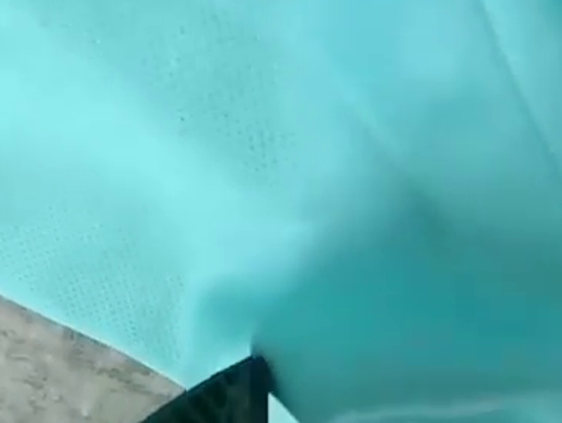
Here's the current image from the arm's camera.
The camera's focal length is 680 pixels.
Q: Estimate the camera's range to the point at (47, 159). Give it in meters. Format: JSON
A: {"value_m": 0.134}
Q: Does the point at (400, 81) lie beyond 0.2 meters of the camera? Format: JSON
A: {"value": false}
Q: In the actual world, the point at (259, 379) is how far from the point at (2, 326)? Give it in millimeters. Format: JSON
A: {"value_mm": 88}
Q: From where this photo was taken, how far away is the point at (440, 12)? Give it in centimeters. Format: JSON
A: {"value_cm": 10.2}
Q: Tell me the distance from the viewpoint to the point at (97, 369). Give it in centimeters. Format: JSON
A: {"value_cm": 18.4}
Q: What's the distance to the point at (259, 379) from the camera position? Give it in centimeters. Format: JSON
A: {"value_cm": 12.4}
